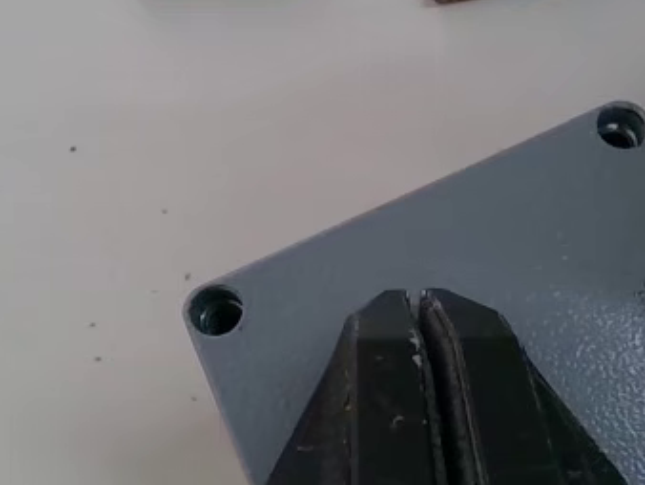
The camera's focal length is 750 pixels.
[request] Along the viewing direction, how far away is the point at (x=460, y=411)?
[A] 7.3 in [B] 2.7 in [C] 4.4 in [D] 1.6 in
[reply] B
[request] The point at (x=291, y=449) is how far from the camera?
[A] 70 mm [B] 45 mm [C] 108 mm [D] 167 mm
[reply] A
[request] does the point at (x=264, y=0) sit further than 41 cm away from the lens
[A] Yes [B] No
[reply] B
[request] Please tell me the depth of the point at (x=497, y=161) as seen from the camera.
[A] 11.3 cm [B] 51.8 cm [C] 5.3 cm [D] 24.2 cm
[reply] A
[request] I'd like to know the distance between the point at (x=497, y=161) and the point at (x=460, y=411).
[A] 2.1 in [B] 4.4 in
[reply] A
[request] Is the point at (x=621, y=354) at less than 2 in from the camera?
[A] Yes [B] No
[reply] B
